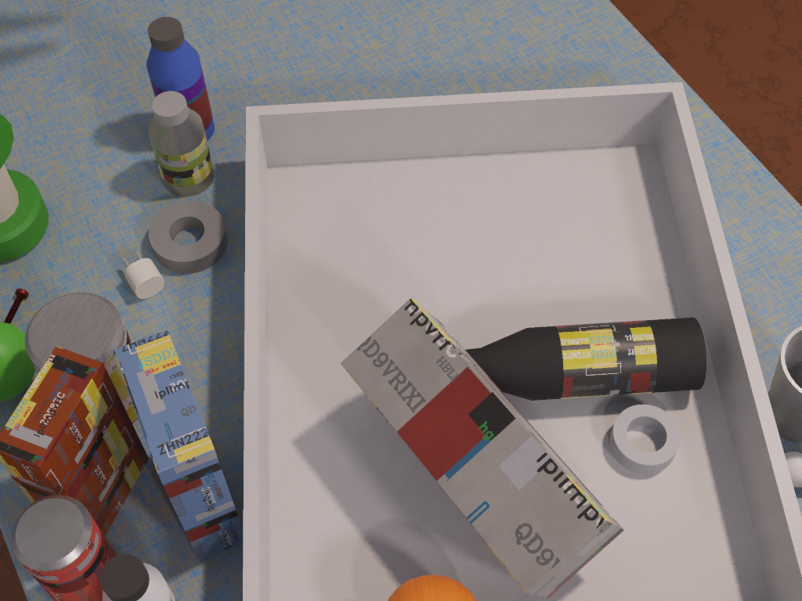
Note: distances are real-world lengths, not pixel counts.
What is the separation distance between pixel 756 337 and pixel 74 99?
69.4 centimetres

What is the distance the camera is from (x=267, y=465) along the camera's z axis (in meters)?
0.890

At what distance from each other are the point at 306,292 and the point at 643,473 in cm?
32.9

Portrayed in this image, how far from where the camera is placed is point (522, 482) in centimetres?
77.3

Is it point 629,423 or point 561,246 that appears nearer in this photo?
point 629,423

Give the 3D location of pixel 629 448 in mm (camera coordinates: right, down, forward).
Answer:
(182, 118, 889)

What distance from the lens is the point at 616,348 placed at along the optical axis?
89.1 cm

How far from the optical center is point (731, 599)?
84.3 cm

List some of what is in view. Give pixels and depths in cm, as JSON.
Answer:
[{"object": "box", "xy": [180, 444], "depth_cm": 73.0}, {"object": "can", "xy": [62, 548], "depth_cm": 73.1}]

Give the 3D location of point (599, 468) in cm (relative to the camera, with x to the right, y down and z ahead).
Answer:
(16.0, 13.5, 90.0)

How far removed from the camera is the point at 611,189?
3.449 ft

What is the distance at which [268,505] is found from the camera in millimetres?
876

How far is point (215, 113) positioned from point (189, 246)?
176mm

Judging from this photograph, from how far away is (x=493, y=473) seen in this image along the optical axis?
0.781 m

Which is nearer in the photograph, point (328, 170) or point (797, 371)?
point (797, 371)

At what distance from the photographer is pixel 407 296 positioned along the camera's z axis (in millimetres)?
989

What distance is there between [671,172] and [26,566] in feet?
2.146

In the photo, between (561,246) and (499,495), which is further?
(561,246)
